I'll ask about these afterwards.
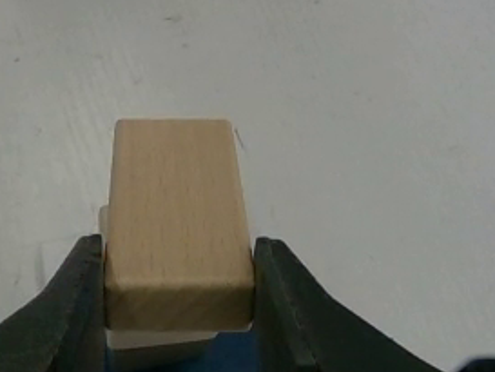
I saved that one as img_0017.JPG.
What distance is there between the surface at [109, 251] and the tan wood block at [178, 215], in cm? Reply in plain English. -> Just about 1.7 centimeters.
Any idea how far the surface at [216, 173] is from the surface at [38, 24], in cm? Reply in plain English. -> I get 15.7 centimeters.
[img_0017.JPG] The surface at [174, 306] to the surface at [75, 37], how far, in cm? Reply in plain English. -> Somewhere around 17.3 centimeters.
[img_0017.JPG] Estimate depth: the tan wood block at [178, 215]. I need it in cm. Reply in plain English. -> Estimated at 15.2 centimeters.
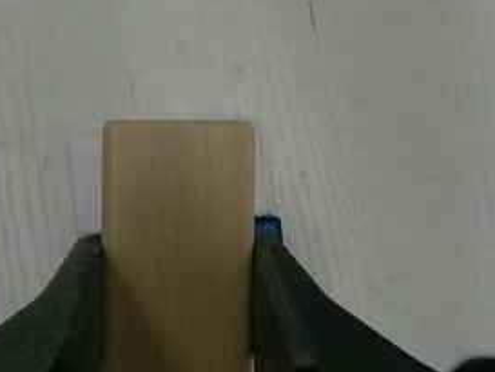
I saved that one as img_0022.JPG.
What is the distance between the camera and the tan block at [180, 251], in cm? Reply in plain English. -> 13.6 centimeters from the camera.
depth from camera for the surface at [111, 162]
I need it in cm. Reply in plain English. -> 13.5 centimeters from the camera.
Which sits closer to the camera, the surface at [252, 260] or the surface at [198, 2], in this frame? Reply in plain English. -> The surface at [252, 260] is in front.
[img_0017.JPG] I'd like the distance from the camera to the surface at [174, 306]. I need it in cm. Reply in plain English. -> It's roughly 14.2 centimeters from the lens.
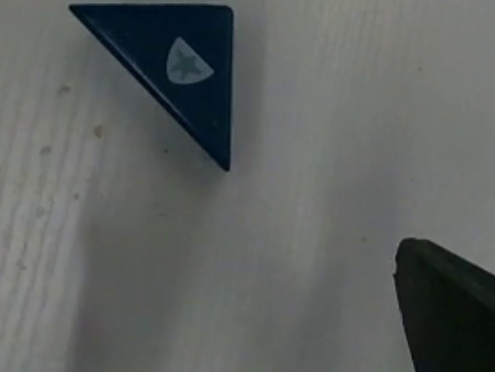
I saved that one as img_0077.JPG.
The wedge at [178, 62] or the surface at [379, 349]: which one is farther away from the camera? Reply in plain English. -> It's the surface at [379, 349].
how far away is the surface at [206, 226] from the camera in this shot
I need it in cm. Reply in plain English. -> Depth: 19.6 centimeters.
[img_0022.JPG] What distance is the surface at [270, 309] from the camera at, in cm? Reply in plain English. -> Around 10.3 centimeters.
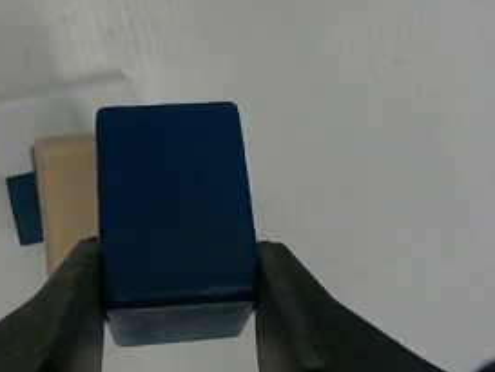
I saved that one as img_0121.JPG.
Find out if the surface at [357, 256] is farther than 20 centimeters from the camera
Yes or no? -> Yes.
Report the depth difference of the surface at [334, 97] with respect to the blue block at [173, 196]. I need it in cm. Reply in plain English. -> Around 18.6 centimeters deeper.
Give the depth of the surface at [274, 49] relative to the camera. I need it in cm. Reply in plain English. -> 30.5 centimeters from the camera.
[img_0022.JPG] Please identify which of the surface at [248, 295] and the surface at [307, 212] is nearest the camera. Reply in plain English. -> Closer: the surface at [248, 295]
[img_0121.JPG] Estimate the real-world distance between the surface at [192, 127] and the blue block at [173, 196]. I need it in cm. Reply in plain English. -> Somewhere around 1.5 centimeters.
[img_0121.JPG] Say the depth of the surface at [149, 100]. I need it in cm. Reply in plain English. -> Somewhere near 29.4 centimeters.
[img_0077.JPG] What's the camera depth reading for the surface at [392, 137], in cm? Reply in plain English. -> I'd say 19.6 centimeters.
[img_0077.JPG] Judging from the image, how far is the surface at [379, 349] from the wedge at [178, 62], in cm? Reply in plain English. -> Roughly 9.4 centimeters in a straight line.
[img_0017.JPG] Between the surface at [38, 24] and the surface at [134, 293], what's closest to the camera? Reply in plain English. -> It looks like the surface at [134, 293] is nearer.
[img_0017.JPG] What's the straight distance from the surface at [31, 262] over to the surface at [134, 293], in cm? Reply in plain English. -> About 11.2 centimeters.
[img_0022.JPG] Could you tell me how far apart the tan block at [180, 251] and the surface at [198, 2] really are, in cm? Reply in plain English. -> Best guess: 11.4 centimeters.
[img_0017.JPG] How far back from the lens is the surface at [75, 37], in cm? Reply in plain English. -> Its depth is about 28.3 centimeters.
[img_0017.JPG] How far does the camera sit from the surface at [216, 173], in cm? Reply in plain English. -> The camera is 16.2 centimeters from the surface at [216, 173].
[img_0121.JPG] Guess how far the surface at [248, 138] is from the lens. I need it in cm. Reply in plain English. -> I'd estimate 31.4 centimeters.
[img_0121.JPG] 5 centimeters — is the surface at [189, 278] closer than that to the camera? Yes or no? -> No.
